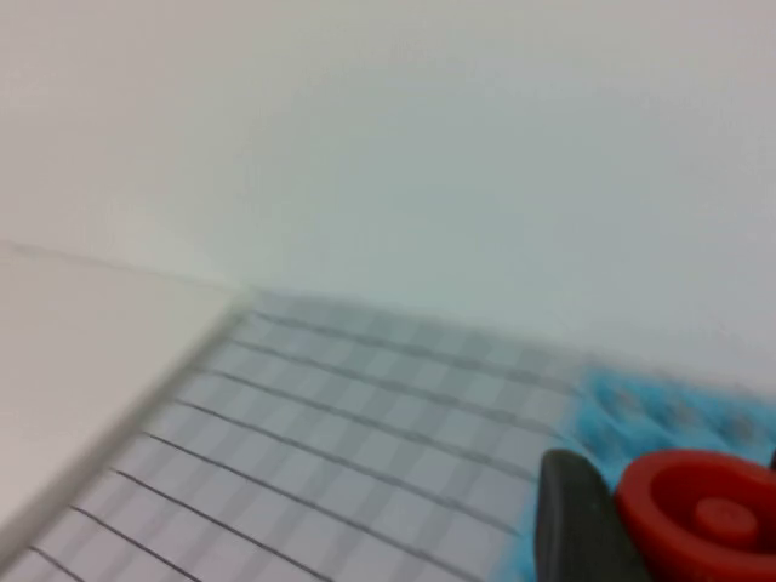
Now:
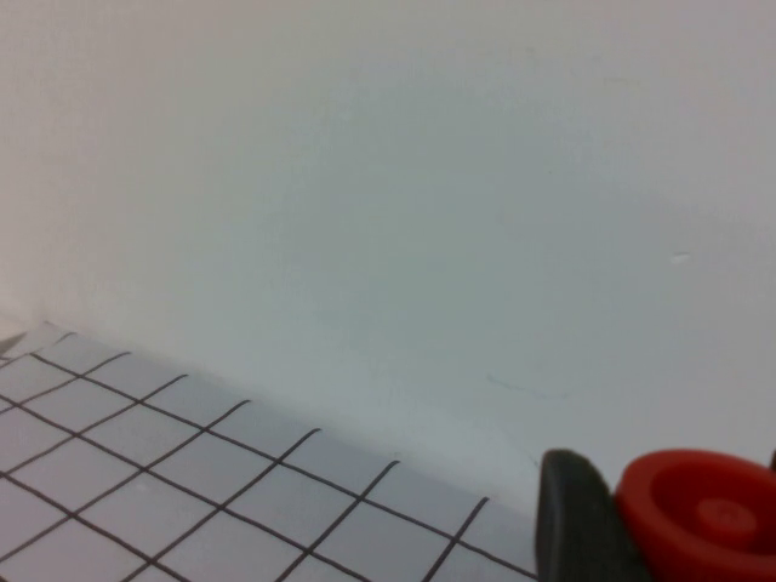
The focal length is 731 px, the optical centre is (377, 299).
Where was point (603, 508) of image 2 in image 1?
on the gripper
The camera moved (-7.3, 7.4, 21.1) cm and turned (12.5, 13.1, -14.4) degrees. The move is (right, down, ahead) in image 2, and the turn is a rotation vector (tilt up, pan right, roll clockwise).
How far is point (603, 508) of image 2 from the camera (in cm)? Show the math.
Same point in image 1: it moves with the camera, so can't triangulate
Depth ≈ 9.2 cm
